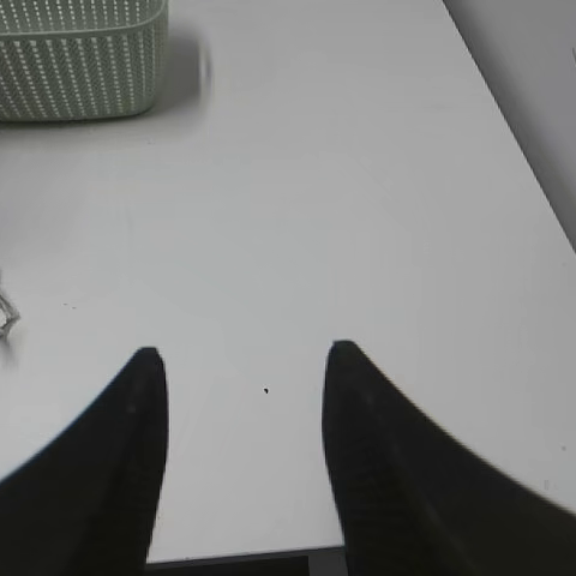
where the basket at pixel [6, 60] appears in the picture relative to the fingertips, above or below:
above
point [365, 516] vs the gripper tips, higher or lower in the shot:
lower
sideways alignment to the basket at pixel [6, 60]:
17 centimeters to the left
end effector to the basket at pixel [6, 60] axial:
37 centimeters
